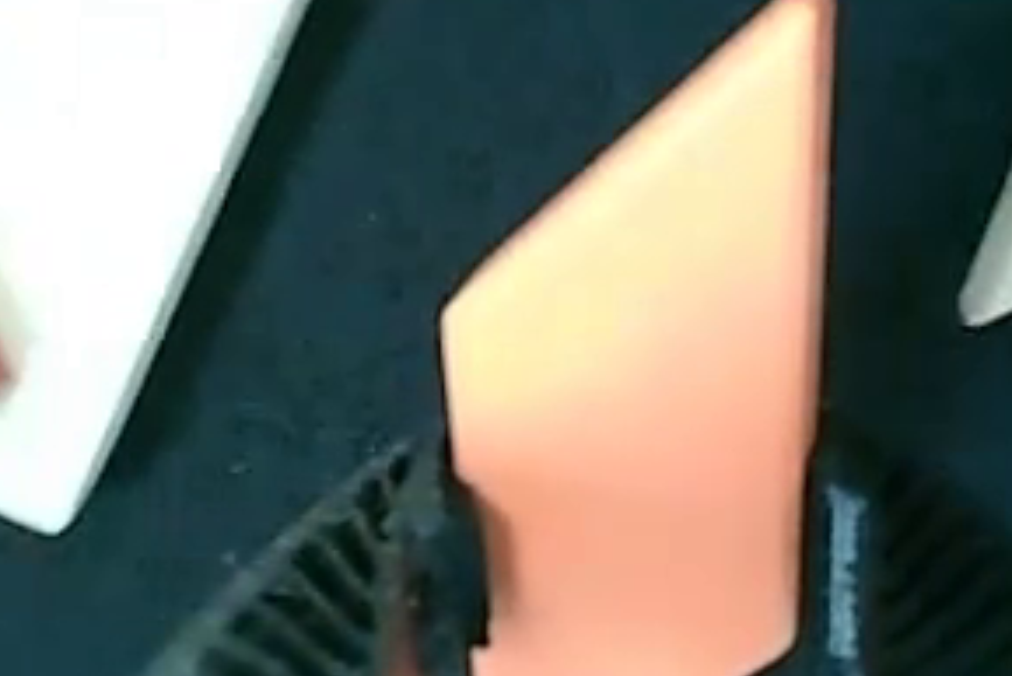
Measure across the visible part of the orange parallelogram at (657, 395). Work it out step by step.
Real size ≈ 2.9 cm
Opposite edges: (447, 388), (814, 401)
Apparent size = √((814 - 447)² + (401 - 388)²) = 367 px
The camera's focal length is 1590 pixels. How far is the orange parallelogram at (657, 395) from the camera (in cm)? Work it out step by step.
Distance from the camera = focal length · real size / apparent size = 1590 · 2.9 / 367 = 12.6 cm
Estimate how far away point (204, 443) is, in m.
0.170
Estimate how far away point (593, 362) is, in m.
0.121
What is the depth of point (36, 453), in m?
0.170
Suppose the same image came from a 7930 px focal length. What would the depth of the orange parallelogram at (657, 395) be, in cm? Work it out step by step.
Distance from the camera = focal length · real size / apparent size = 7930 · 2.9 / 367 = 62.7 cm
